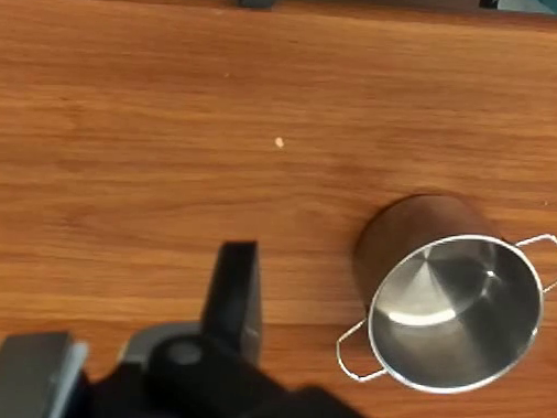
**I'd like to know the width of the silver pot.
1: 6.0 centimeters
2: 19.2 centimeters
3: 10.8 centimeters
4: 34.3 centimeters**
3

